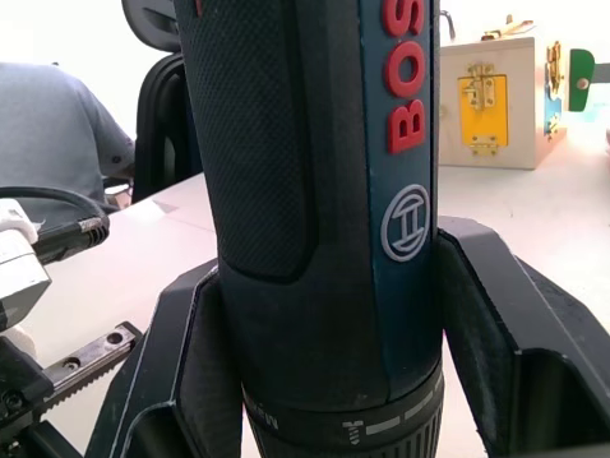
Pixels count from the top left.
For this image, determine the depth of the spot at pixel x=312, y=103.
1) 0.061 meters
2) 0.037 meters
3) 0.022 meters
1
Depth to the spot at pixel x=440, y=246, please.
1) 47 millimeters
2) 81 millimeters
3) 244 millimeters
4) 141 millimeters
2
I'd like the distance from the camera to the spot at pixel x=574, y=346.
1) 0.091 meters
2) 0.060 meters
2
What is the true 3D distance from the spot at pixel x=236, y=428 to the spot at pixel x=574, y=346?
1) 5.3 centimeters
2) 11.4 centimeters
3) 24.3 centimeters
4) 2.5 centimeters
1
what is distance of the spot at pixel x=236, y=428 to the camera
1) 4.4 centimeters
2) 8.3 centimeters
2
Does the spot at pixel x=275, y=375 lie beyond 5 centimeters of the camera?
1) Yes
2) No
1
